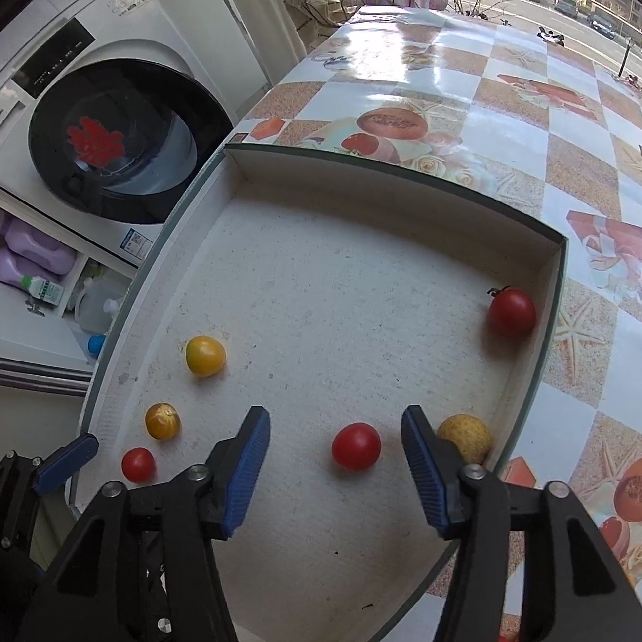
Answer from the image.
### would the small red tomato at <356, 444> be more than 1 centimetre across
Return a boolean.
True

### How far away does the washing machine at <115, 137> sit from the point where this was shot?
About 34 centimetres

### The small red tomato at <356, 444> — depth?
About 12 centimetres

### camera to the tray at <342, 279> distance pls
About 16 centimetres

